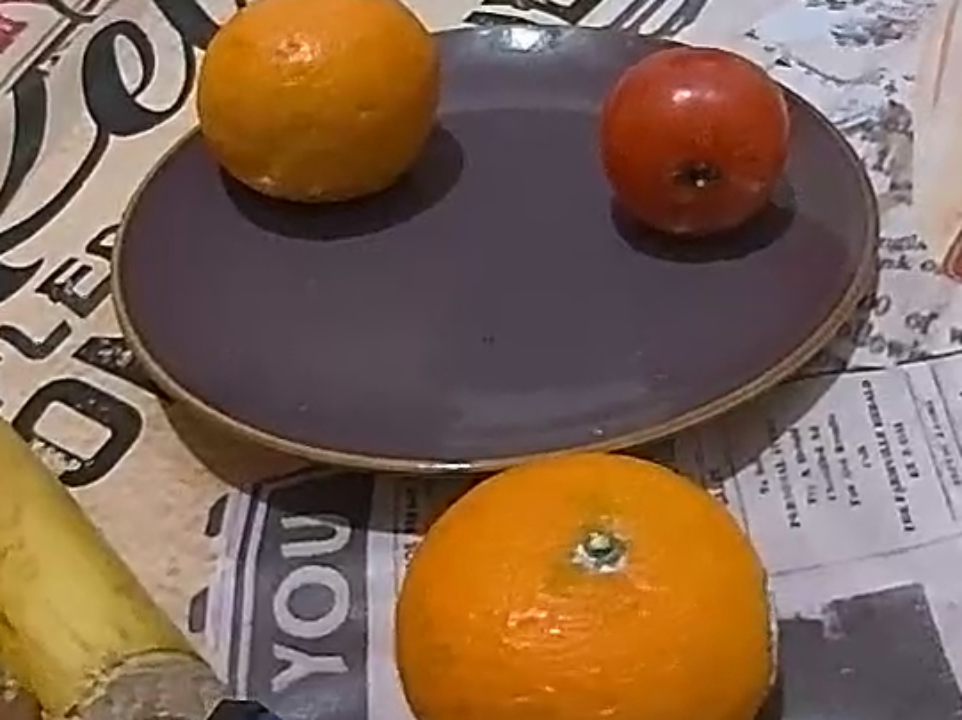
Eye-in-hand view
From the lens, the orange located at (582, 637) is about 0.165 metres away.
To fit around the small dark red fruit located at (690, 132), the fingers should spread 0.046 metres.
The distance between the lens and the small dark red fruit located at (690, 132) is 0.256 metres.
